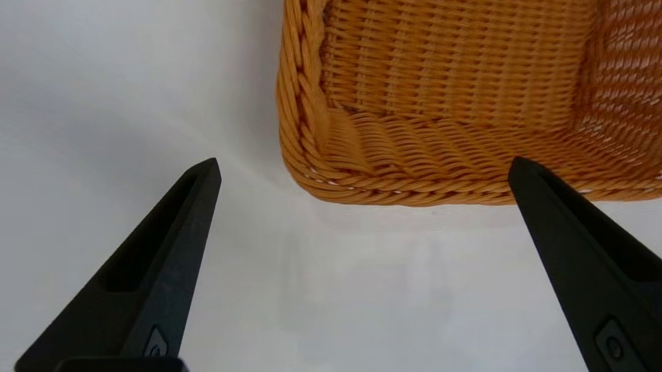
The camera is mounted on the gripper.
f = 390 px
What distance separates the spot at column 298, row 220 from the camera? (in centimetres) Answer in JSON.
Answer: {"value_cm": 27.9}
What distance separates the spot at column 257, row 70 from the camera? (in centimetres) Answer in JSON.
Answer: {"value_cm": 24.8}
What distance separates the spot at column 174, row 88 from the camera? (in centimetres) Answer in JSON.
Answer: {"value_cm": 23.5}
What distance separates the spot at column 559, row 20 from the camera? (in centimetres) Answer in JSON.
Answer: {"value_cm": 28.8}
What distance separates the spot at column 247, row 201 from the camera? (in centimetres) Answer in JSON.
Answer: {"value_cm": 26.5}
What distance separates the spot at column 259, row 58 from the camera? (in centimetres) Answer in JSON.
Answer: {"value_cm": 24.7}
